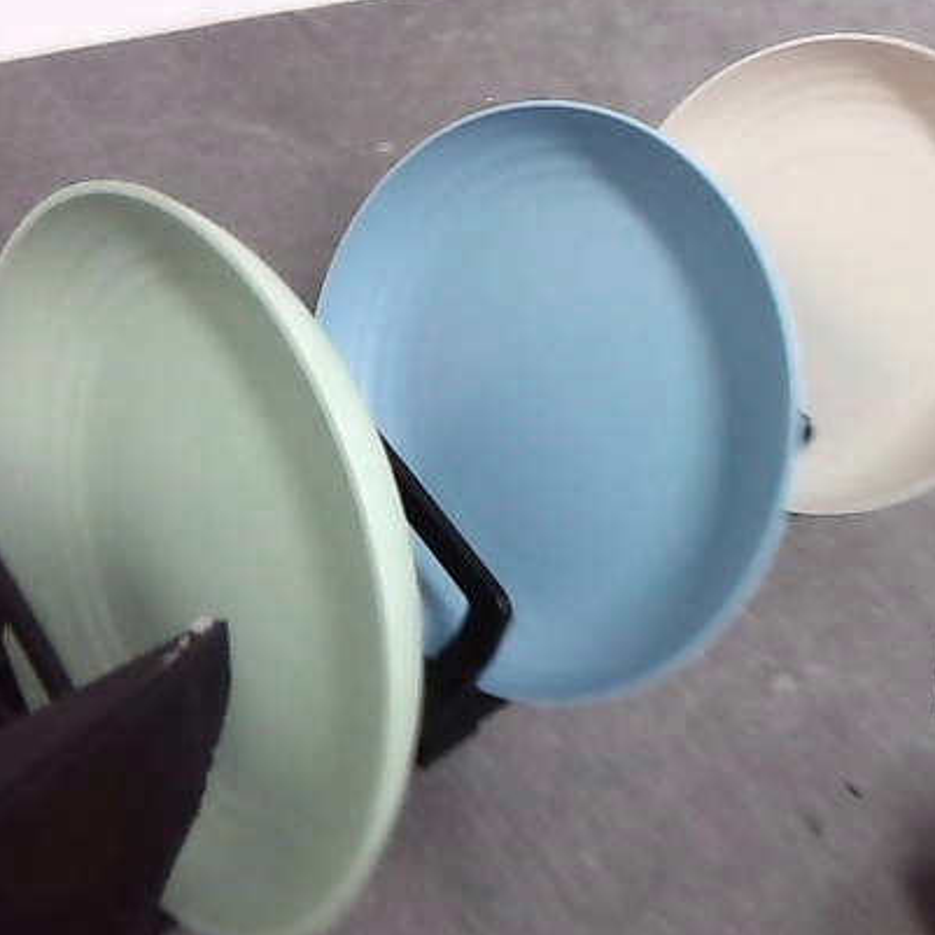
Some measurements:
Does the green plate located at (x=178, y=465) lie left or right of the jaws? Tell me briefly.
I'd say left.
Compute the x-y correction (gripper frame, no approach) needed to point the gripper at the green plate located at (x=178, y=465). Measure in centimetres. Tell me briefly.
You'd move 12.1 centimeters left and 4.5 centimeters down.
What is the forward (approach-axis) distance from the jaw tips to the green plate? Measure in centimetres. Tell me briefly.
Something like 17.4 centimeters.
